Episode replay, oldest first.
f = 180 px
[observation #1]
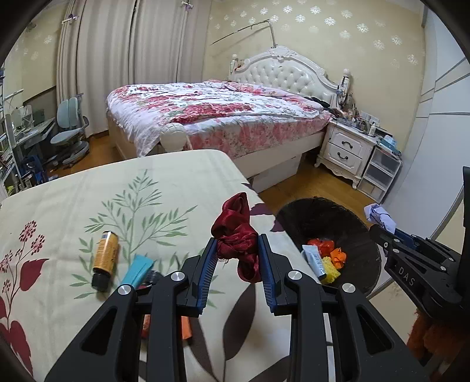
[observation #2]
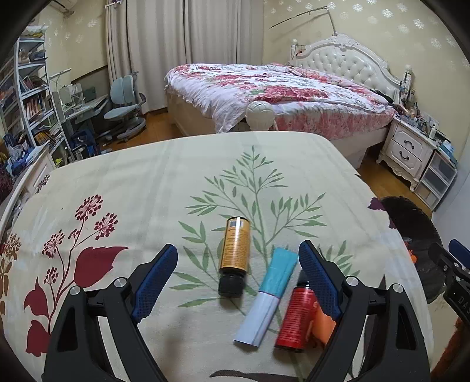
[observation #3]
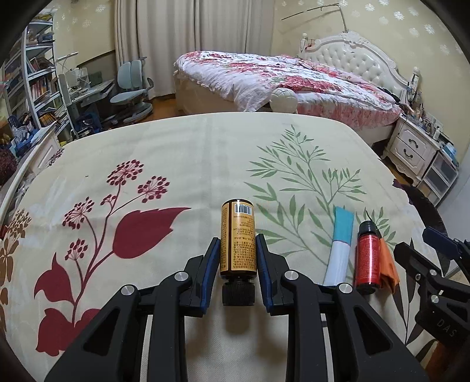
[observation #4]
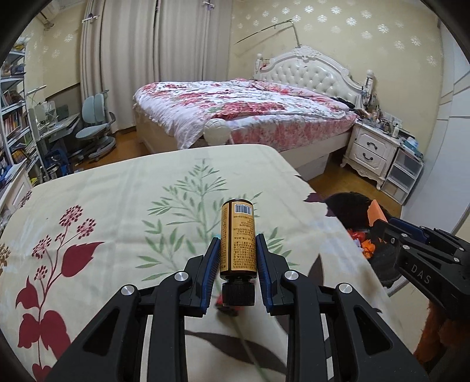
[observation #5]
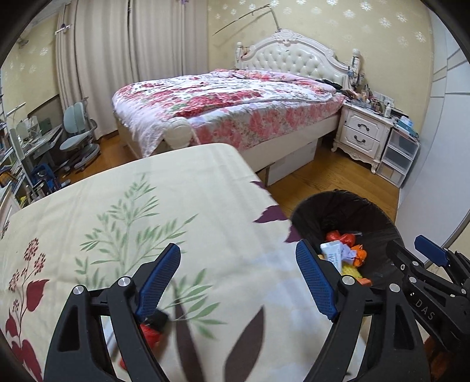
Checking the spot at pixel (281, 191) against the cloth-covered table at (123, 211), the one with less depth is the cloth-covered table at (123, 211).
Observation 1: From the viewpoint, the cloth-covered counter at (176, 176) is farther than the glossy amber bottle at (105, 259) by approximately 0.170 m.
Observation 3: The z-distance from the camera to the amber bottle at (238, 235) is 0.110 m.
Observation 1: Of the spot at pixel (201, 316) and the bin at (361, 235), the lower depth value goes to the spot at pixel (201, 316).
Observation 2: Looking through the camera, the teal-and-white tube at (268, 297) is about 0.126 m away.
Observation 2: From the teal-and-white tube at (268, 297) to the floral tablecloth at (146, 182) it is 0.223 m.
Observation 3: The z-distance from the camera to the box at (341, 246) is 0.137 m.
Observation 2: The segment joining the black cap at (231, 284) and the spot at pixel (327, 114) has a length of 0.837 m.
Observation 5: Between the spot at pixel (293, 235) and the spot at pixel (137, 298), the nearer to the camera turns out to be the spot at pixel (137, 298).
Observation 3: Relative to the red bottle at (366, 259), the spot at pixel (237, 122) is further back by 0.192 m.
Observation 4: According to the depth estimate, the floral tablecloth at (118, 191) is 0.278 m from the camera.
